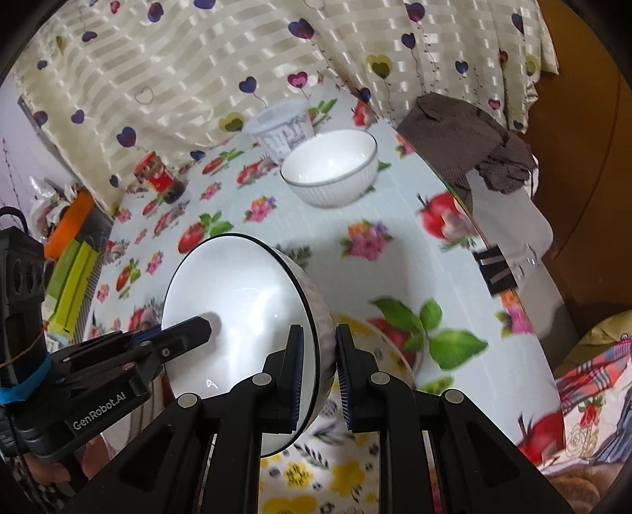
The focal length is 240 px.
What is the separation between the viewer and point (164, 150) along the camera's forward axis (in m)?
0.532

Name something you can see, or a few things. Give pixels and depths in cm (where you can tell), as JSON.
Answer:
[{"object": "brown cloth", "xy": [466, 138], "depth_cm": 44.1}, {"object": "yellow-flowered plate", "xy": [316, 486]}]

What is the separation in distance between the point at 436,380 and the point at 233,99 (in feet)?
2.228

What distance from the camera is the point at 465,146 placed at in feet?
1.448

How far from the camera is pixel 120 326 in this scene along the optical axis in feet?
1.161

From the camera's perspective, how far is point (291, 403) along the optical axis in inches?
2.75

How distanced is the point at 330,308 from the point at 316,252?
0.071m

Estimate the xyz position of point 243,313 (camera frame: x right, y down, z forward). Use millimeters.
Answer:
(-48, 30, 156)

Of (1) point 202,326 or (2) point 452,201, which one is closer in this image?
(1) point 202,326

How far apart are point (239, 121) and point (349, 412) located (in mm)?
678

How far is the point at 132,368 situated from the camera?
82 millimetres

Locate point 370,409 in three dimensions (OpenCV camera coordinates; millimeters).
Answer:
(18, 46, 68)

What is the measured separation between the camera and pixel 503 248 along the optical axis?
0.418 m

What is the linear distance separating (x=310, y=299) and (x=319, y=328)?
0.50 inches

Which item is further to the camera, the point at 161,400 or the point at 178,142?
the point at 178,142

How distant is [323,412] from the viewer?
17.5cm

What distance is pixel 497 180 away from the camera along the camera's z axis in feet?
1.383

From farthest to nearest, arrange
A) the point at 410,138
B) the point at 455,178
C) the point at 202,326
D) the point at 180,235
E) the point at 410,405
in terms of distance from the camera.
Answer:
the point at 410,138 → the point at 455,178 → the point at 180,235 → the point at 202,326 → the point at 410,405
